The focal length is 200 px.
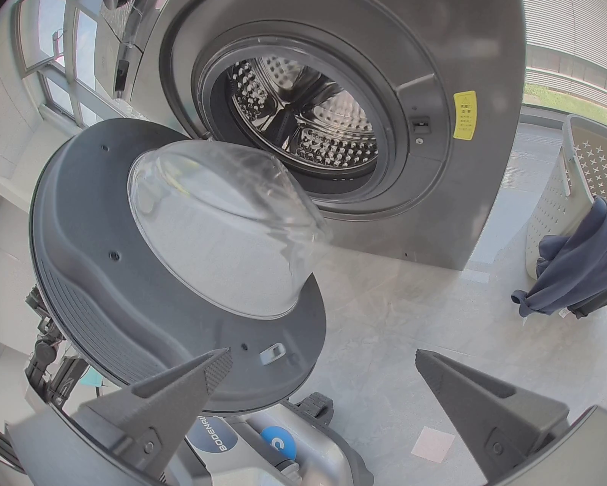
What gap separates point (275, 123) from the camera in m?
0.541

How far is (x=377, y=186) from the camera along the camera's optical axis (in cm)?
29.6

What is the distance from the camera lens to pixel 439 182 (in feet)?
0.734

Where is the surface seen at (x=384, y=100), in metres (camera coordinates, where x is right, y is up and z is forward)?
(0.078, 0.145, 0.164)

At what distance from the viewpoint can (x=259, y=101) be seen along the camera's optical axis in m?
0.513

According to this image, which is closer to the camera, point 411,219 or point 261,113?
point 411,219

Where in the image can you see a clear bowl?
(219, 226)

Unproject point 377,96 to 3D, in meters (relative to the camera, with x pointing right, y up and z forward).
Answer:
(0.071, 0.147, 0.163)

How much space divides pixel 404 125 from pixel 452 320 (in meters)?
0.497

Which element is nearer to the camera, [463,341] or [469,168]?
[469,168]

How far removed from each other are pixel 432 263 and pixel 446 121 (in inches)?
17.05

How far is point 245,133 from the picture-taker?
382 millimetres

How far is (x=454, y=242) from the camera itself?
332mm

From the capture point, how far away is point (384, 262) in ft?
1.946

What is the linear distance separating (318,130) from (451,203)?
0.454 meters

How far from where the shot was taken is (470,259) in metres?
0.445

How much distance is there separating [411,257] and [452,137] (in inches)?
15.91

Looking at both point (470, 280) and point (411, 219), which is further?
point (470, 280)
